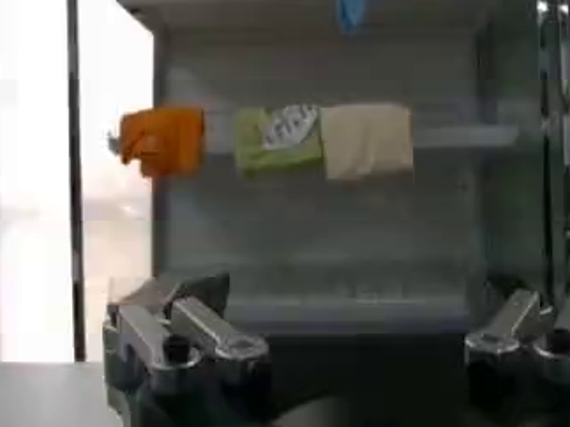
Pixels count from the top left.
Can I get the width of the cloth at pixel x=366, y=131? 0.19 m
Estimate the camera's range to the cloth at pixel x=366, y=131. 1.25 m
